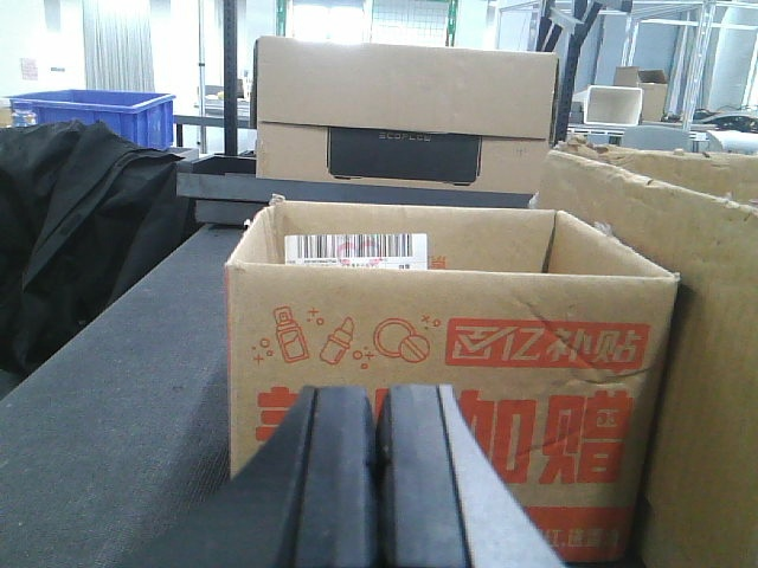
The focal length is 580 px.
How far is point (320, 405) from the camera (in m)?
0.094
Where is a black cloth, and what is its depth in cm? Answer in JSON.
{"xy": [92, 213], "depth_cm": 94.8}
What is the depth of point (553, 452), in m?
0.283
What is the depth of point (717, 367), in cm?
24.7
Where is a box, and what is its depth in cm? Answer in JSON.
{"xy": [535, 314], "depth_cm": 26.2}
